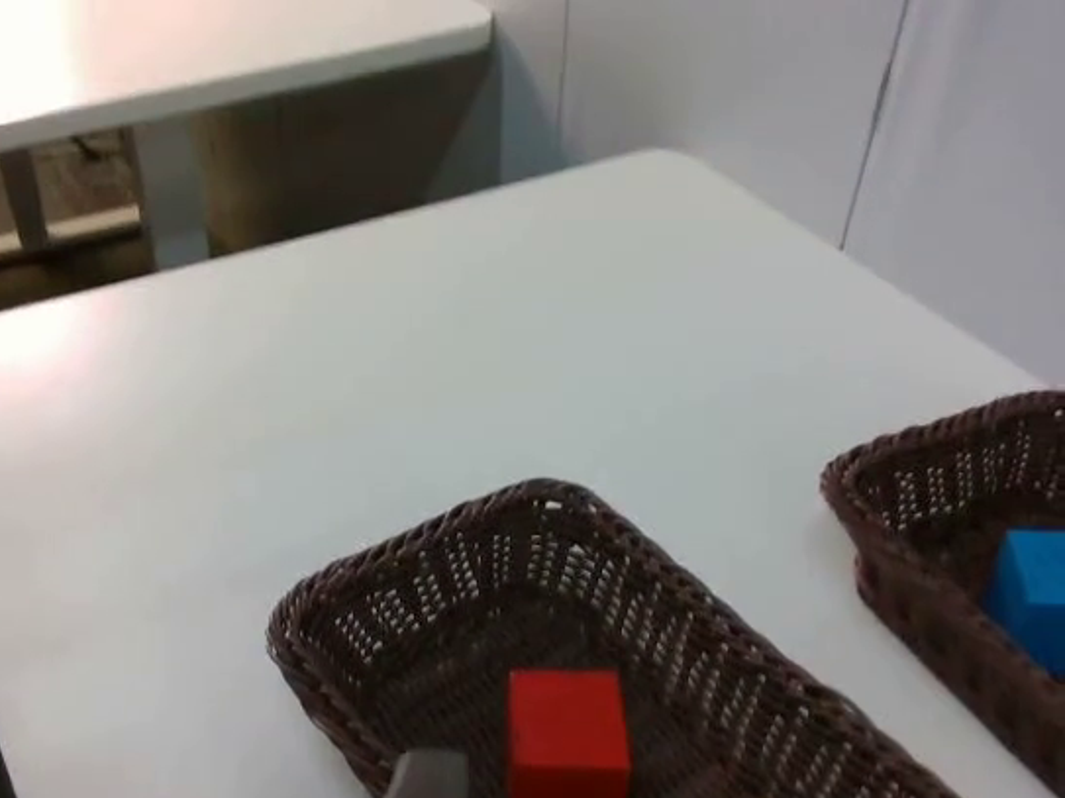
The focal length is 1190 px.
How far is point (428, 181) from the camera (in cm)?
145.6
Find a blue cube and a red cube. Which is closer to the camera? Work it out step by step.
Blue cube: at (1030, 595), depth ≈ 56.9 cm
Red cube: at (565, 744), depth ≈ 50.6 cm
Depths: 50.6 < 56.9
Closer: red cube
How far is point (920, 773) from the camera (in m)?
0.493
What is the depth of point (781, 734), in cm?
53.7
